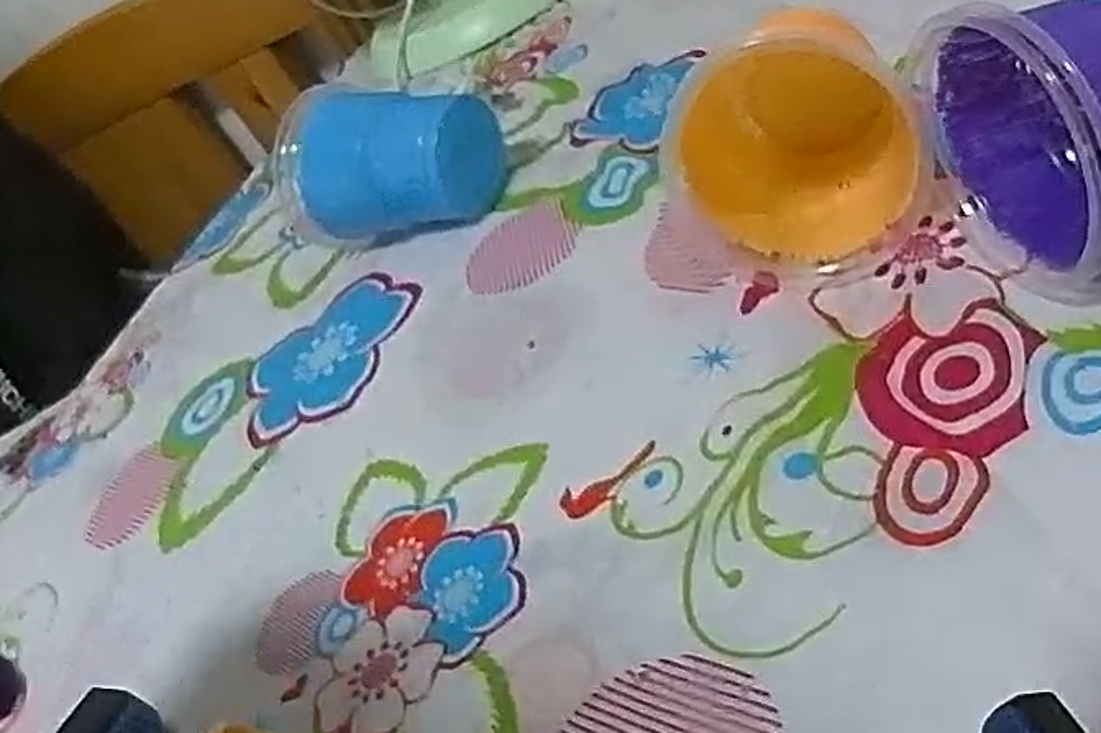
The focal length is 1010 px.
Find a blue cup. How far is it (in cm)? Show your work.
Position in the image: (363, 164)
Opposite edges: (387, 234), (396, 92)
Span in pixels = √((396 − 387)² + (234 − 92)²) = 142 px
Actual span ≈ 6.1 cm
Depth = focal length × actual span / span in pixels = 1010 × 6.1 / 142 = 43.4 cm
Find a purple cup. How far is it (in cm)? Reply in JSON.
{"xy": [1073, 112], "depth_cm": 19.8}
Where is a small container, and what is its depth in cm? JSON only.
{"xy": [801, 150], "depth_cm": 30.7}
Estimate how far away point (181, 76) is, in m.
0.893
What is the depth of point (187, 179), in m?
1.016
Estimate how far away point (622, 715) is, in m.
0.221
